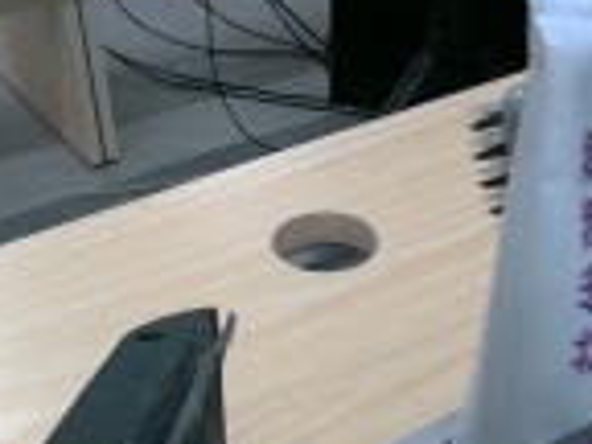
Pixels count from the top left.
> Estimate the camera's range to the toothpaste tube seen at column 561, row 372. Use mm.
104 millimetres
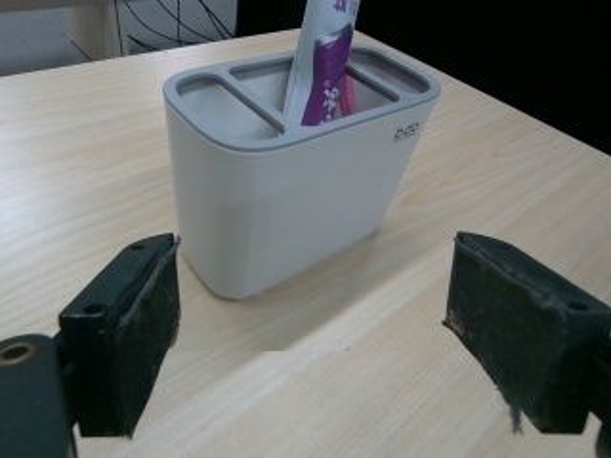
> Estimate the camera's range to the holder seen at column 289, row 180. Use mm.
195 millimetres
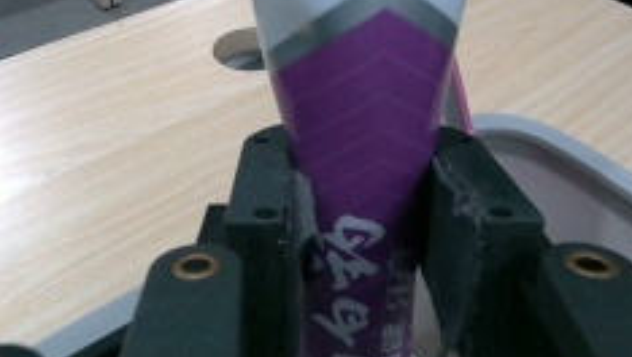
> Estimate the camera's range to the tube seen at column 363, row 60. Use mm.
79 millimetres
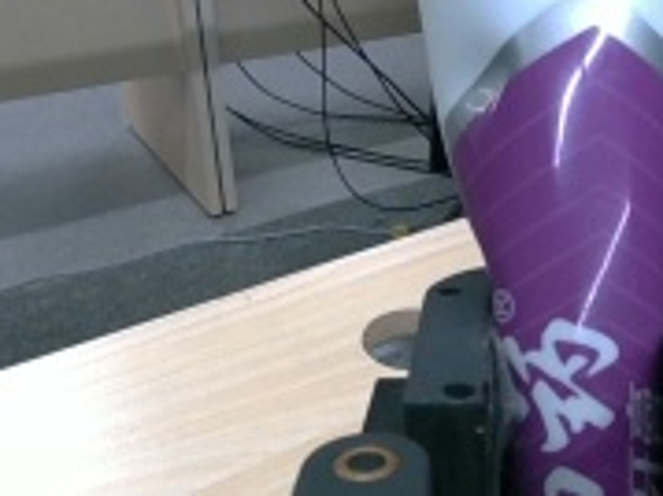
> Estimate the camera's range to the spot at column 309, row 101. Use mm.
2212 millimetres
